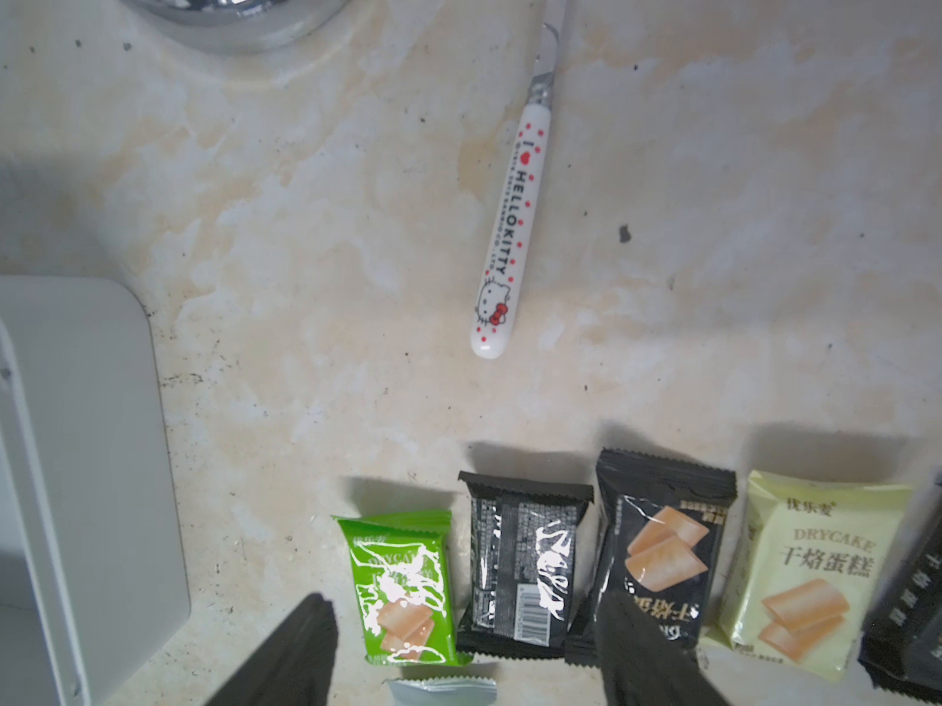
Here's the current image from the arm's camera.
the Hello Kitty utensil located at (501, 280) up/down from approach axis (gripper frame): Up 0.049 m
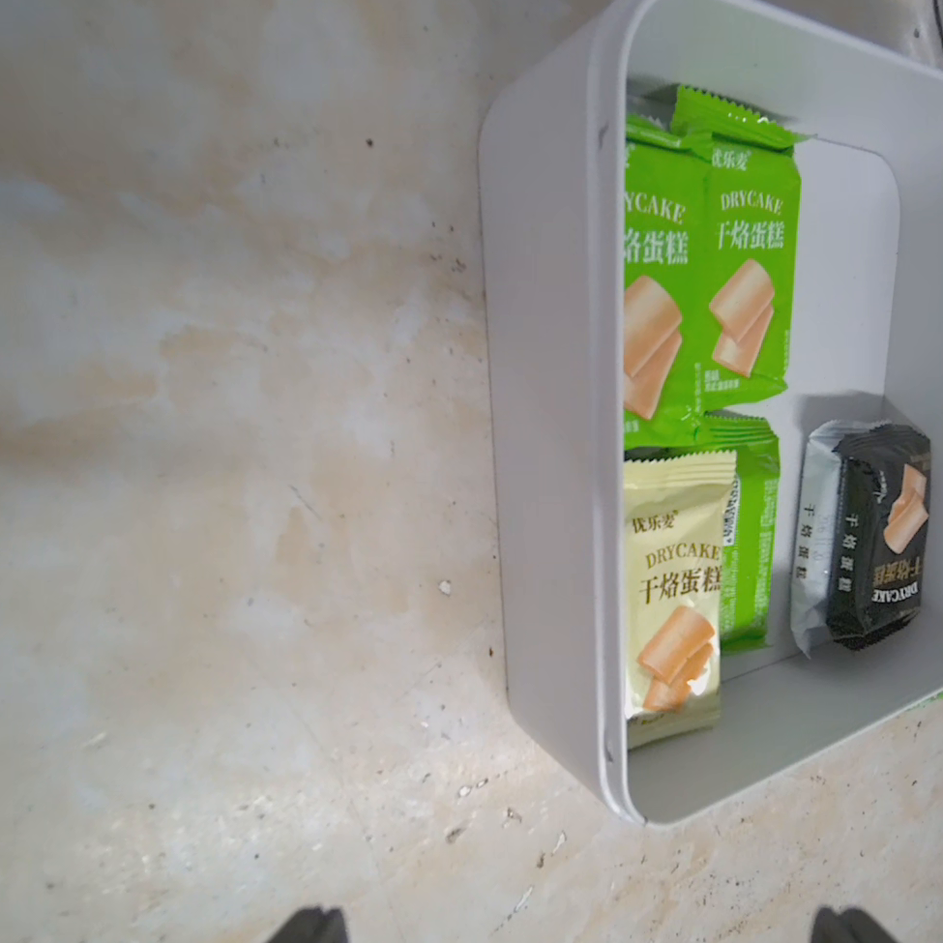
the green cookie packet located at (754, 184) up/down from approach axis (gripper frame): Up 0.091 m
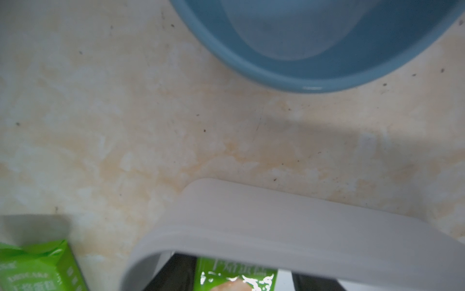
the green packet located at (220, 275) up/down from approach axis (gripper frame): Down 0.001 m
